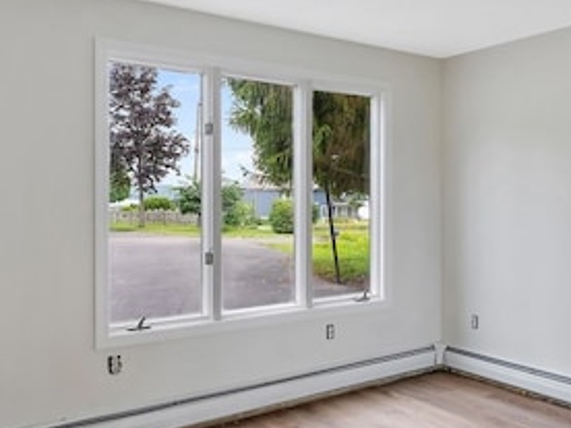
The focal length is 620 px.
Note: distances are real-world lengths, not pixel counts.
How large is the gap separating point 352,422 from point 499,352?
1.38m

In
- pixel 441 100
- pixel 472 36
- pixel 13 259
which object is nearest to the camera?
pixel 13 259

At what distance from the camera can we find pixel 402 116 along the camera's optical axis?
16.0 ft

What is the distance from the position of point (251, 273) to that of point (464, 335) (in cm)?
185

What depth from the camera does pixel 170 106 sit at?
409 centimetres

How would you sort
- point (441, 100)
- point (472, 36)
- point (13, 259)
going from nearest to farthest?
point (13, 259), point (472, 36), point (441, 100)

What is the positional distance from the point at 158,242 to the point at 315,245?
3.77 feet

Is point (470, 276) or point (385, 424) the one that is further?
point (470, 276)

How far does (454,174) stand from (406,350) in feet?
4.92

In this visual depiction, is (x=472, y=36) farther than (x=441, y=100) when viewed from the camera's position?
No

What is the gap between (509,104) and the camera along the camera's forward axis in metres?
4.44

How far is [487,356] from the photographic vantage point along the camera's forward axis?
4.65 metres

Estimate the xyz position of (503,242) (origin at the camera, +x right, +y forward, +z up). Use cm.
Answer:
(169, 452, -23)

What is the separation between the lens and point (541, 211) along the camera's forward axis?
4196mm

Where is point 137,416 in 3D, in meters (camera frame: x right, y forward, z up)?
(-0.81, 3.85, -1.17)

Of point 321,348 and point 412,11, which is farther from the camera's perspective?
point 321,348

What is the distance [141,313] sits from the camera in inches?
158

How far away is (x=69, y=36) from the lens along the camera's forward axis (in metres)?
3.71

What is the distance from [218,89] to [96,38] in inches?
30.6

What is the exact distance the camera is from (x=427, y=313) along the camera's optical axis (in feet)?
16.6

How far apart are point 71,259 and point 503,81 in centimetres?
318

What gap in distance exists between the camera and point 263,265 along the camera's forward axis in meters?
4.45

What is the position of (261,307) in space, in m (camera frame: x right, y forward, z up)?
(-0.13, 4.43, -0.64)
